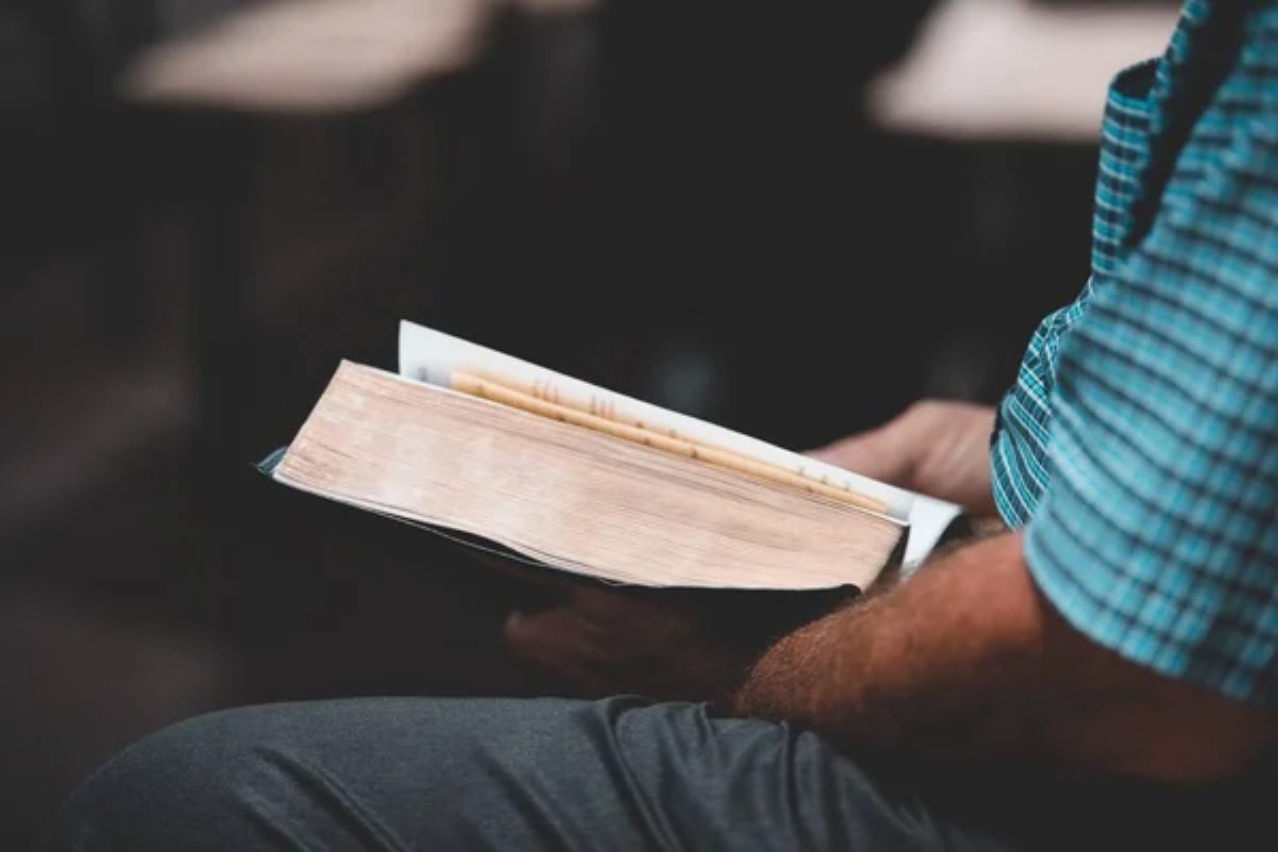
(1) What's the distance from my viewpoint to point (646, 50)? Tell me briefly.
Solution: In camera coordinates, point (646, 50) has a depth of 110.0 centimetres.
(2) Who is nearer to the camera, point (1276, 286) or the open book? Answer in a sentence.
Solution: Comparing point (1276, 286) and the open book, the smaller distance from the camera belongs to point (1276, 286).
(3) Determine whether point (7, 67) is located at a distance greater than 200 centimetres from the camera. (Y/N)
Solution: N
(4) What's the range from the camera to point (111, 718)? Answer in a sentence.
Solution: Judging by eye, point (111, 718) is 111.3 centimetres from the camera.
